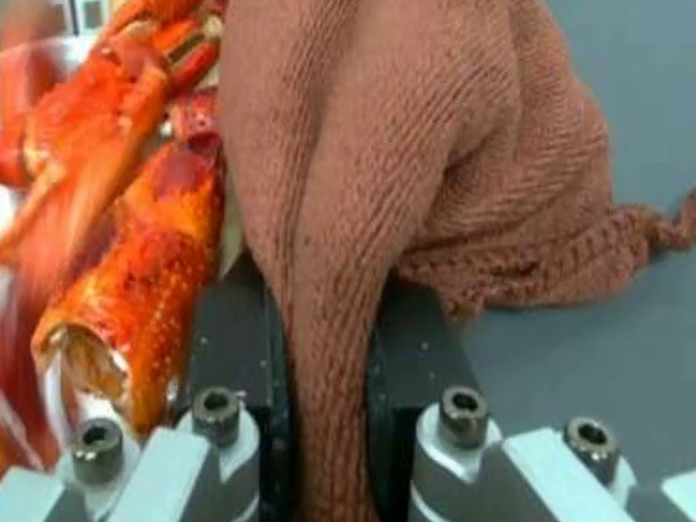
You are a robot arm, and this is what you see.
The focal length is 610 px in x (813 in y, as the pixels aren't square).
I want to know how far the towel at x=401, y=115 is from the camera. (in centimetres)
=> 11 centimetres, roughly.
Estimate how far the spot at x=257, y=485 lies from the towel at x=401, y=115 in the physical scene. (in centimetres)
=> 5 centimetres or so.
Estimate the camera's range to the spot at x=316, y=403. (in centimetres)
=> That's 10 centimetres.
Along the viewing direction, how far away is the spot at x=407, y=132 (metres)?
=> Depth: 0.11 metres.
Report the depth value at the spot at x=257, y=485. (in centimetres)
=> Depth: 9 centimetres.
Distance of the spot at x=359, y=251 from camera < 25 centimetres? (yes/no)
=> yes
